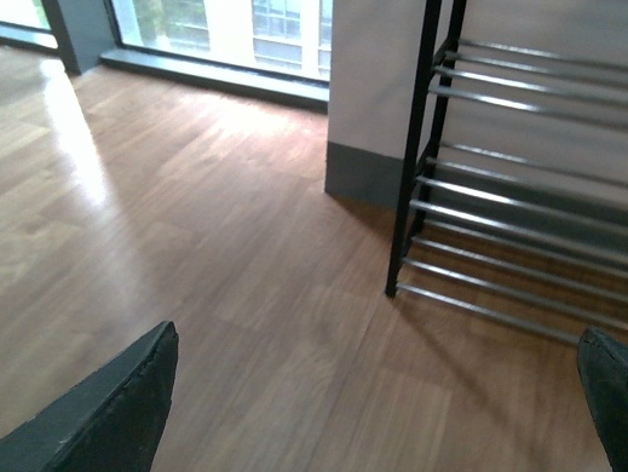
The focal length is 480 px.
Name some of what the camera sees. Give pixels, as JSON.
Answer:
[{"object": "shoe rack", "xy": [557, 189]}]

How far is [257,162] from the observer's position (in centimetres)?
112.6

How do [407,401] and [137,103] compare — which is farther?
[137,103]

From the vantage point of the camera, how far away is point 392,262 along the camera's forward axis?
76.4 cm

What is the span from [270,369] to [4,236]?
0.601 metres

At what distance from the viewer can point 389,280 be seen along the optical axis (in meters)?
0.777

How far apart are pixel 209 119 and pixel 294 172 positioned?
0.362m

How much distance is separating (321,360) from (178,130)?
799 millimetres

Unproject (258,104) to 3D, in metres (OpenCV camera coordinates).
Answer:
(-0.157, -0.374, 1.377)

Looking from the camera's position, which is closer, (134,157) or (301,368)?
(301,368)

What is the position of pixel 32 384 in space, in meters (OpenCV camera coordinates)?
(-0.390, 0.206, 0.686)

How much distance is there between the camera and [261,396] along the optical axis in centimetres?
66.7

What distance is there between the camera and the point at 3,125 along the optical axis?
1.280m

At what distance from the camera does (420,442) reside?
0.615 metres

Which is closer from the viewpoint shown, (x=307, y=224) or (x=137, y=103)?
(x=307, y=224)

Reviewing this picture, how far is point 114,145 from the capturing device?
119.5 cm

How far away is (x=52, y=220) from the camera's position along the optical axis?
0.967 m

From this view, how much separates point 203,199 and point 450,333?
22.35 inches
